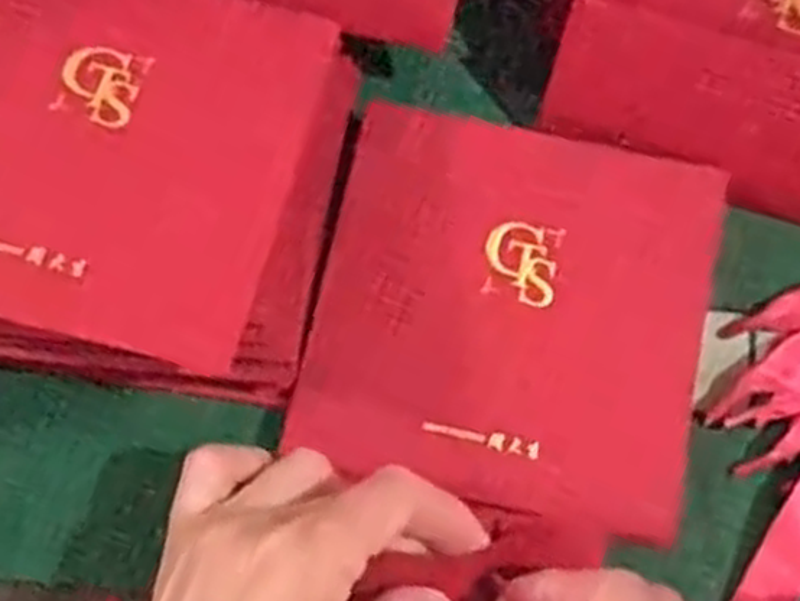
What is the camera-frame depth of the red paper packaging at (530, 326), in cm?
38.4
